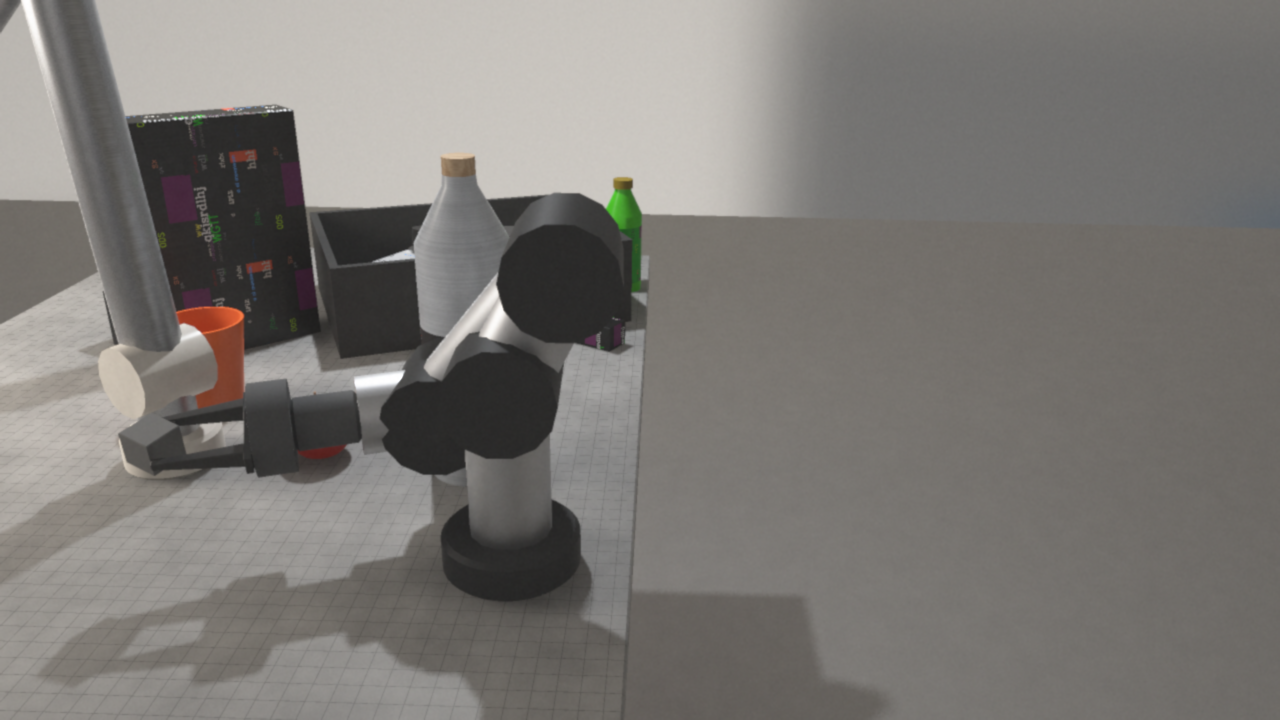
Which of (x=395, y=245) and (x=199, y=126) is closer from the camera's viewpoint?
(x=199, y=126)

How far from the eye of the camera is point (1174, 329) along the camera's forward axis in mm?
4029

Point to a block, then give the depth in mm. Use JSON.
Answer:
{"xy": [151, 442], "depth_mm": 726}

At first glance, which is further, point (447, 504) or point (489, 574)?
point (447, 504)

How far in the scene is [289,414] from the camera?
752 millimetres

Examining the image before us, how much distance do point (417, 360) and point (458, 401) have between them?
5.51 inches

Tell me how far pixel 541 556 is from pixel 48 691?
1.155ft

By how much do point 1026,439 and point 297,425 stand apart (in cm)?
277.4

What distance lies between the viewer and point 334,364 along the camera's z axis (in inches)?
46.42

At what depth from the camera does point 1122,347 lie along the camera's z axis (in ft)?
12.55

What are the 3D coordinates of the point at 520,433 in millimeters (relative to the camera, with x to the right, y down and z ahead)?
(-89, 55, 696)

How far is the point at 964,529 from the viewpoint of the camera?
256.0cm

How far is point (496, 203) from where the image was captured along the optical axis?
1.50 meters

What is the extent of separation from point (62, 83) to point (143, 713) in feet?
1.73

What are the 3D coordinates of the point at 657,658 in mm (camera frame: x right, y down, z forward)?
(39, 657, 2064)

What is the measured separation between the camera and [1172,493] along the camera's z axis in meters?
2.76

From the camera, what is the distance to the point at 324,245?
4.074 ft

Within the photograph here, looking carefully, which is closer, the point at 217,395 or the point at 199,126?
the point at 217,395
